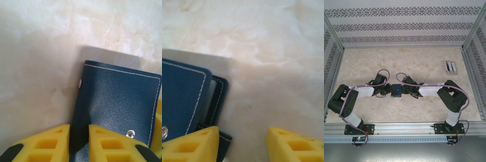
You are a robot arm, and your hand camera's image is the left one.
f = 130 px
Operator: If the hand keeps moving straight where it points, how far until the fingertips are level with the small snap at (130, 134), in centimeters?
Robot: Roughly 0.9 cm.
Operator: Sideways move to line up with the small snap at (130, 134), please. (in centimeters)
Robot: For the small snap at (130, 134): 4.2 cm right.
